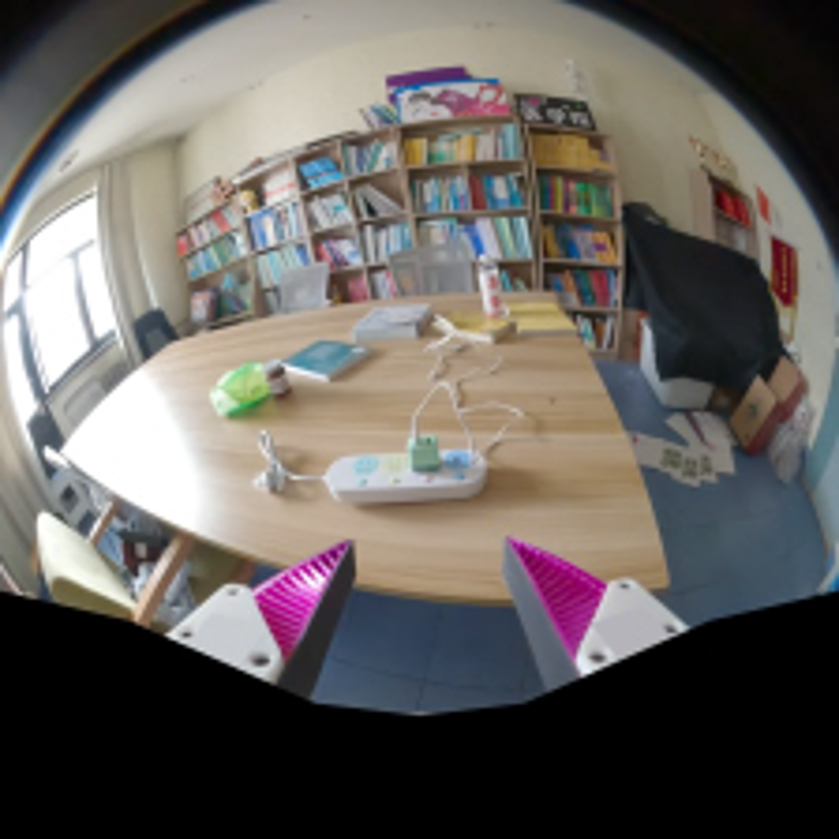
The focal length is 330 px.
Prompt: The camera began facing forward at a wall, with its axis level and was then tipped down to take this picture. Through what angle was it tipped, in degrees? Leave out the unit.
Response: 35

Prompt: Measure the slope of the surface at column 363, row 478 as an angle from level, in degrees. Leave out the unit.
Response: 1

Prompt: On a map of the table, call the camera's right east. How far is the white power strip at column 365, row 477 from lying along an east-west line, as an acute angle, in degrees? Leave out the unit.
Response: 1

